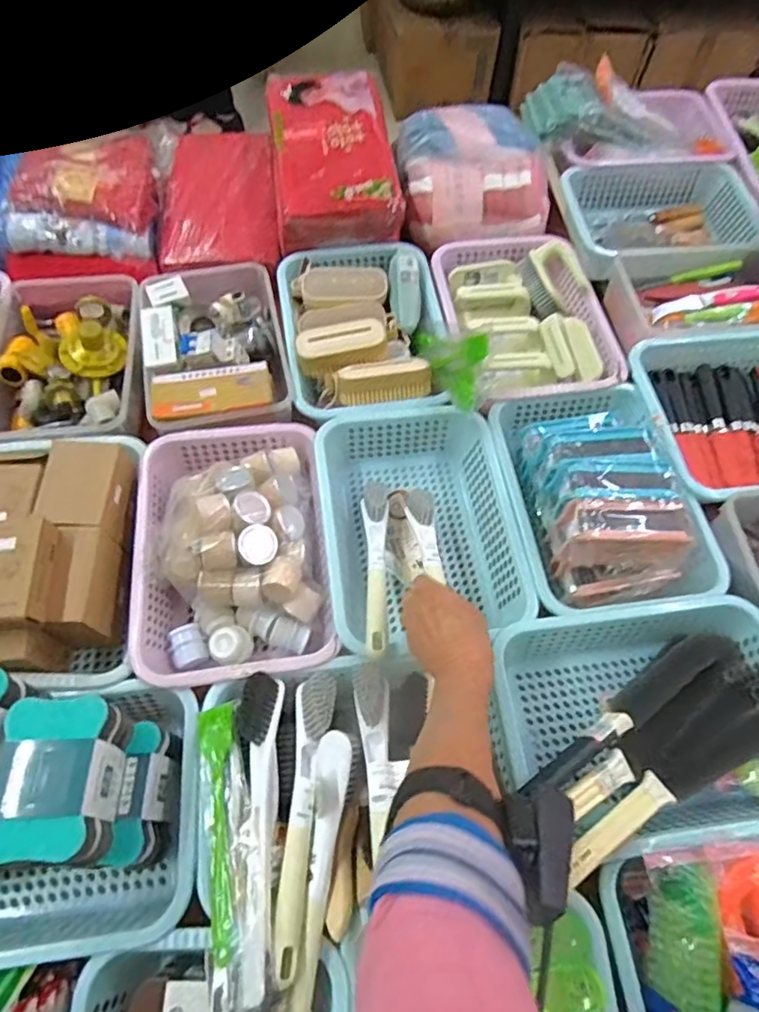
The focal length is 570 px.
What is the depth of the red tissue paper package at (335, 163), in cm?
92.0
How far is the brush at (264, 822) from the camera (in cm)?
50.7
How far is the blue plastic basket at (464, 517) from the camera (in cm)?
71.0
